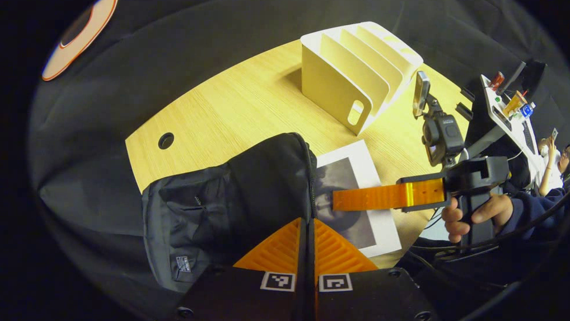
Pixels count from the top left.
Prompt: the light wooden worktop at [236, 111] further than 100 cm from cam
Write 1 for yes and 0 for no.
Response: 0

